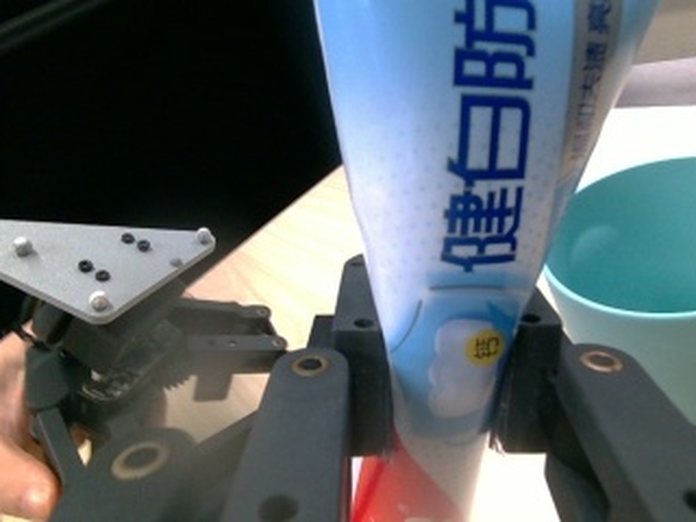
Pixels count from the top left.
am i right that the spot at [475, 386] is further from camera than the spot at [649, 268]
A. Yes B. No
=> B.
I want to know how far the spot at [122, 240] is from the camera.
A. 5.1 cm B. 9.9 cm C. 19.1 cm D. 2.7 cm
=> C.
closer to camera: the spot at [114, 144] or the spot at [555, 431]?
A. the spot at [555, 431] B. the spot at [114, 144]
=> A.
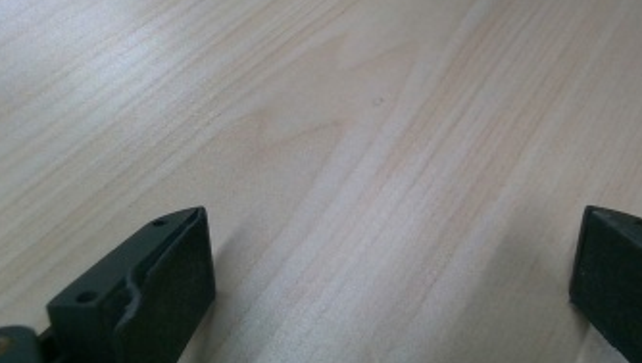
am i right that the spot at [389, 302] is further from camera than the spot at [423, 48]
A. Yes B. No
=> B.
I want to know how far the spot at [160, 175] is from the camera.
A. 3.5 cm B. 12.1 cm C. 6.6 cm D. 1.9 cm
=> B.
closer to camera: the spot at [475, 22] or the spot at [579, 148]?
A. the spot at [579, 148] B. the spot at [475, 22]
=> A.
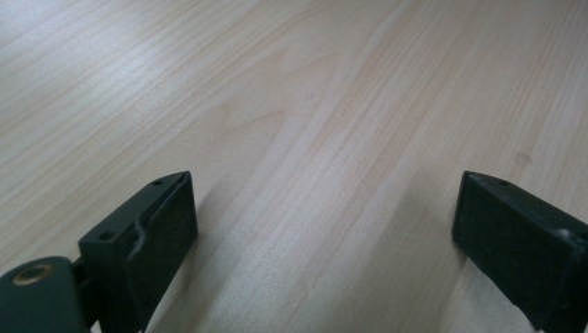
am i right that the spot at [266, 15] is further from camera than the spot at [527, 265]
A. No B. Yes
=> B.
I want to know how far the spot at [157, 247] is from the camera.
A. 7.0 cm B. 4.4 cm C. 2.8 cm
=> A.
